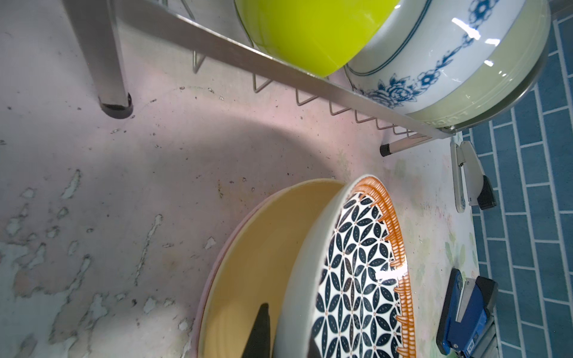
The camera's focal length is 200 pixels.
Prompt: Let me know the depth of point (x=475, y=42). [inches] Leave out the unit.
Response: 4.4

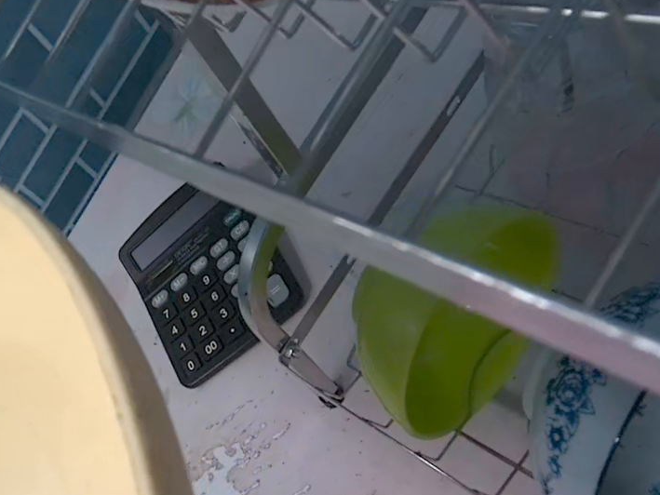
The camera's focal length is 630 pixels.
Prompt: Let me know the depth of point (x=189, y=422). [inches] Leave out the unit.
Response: 19.0

